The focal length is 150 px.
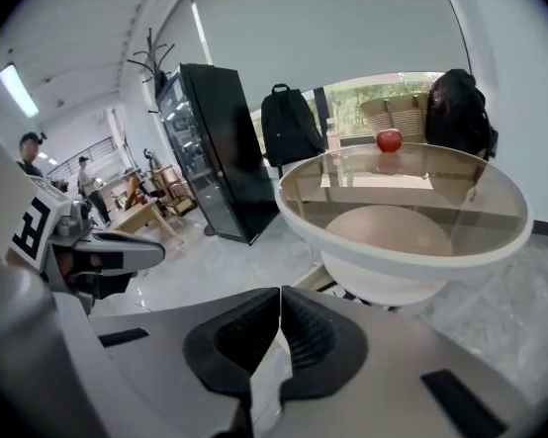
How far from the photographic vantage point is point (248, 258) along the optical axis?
894 mm

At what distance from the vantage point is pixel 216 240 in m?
1.18

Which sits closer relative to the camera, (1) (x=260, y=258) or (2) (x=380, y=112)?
(2) (x=380, y=112)

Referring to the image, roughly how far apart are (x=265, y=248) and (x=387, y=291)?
2.309ft

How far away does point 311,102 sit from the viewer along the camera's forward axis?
0.82m

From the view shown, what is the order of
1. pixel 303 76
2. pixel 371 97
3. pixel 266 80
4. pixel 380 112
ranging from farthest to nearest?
pixel 266 80
pixel 303 76
pixel 371 97
pixel 380 112

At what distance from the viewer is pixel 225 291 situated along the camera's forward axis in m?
0.73

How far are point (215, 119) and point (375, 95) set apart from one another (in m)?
0.93

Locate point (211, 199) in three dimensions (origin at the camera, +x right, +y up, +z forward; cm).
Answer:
(-39.6, 12.2, 90.1)

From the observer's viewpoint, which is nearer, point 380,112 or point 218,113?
point 380,112

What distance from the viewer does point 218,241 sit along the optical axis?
114.9 centimetres

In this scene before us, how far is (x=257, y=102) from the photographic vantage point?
0.98m

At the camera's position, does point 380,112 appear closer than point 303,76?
Yes

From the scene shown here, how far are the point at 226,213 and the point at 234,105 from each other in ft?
2.17

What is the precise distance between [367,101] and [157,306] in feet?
5.36

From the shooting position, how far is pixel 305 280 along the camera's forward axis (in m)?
0.45

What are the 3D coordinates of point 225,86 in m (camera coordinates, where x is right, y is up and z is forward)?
(-0.291, 0.758, 0.666)

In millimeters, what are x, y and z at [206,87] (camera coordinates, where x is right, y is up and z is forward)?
(-357, 670, 579)

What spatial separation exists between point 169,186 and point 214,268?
194.1 cm

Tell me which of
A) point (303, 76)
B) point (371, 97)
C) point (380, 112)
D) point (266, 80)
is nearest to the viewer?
point (380, 112)

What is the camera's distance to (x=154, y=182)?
2044 mm

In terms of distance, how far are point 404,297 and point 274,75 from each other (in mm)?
1338

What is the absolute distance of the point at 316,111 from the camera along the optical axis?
2.757 feet
